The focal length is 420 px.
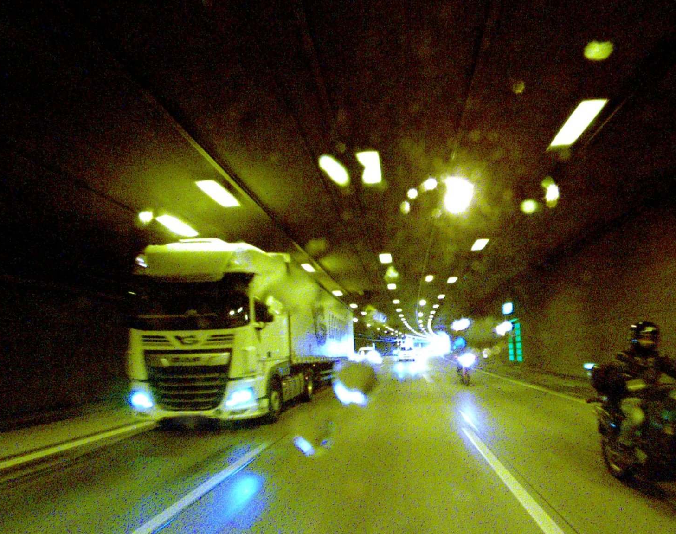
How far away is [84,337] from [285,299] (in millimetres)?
7479

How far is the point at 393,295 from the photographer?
27284 mm

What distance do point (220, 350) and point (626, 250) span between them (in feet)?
35.0

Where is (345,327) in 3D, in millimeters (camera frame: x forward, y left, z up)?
(20676, -449, -2948)

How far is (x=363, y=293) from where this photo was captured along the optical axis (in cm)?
2491

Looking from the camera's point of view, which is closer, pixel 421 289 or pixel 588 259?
pixel 588 259

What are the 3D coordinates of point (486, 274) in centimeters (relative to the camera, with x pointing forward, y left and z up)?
(2132, -775, -35)

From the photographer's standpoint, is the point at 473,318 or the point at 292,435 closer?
the point at 292,435

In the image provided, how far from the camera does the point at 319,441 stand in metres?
7.41

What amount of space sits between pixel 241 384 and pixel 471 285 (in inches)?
766

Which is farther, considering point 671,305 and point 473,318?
point 473,318

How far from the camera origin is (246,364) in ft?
26.6

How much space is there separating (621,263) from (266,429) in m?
10.4

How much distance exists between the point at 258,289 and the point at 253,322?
77 centimetres

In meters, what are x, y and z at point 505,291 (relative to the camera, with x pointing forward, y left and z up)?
(23.92, -9.91, -1.32)

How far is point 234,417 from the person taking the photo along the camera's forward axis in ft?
26.1

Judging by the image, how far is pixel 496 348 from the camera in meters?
27.9

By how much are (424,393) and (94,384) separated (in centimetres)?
1066

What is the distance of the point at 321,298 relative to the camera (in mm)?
15268

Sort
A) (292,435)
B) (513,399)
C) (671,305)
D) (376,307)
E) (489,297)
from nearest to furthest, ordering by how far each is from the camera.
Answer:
1. (292,435)
2. (671,305)
3. (513,399)
4. (489,297)
5. (376,307)

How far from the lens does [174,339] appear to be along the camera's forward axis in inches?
332

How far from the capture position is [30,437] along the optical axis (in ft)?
31.9

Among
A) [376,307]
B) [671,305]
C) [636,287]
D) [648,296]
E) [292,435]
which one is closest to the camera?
[292,435]
